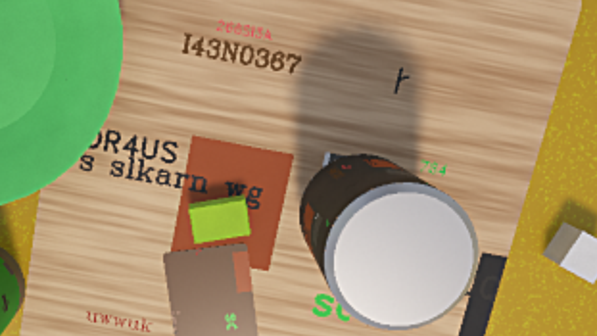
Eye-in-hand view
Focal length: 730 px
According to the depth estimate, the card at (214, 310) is 46.1 centimetres from the camera.
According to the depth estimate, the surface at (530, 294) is 48.6 centimetres from the camera.
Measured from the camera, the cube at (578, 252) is 45.9 centimetres away.
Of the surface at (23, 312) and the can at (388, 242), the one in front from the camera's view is the can at (388, 242).
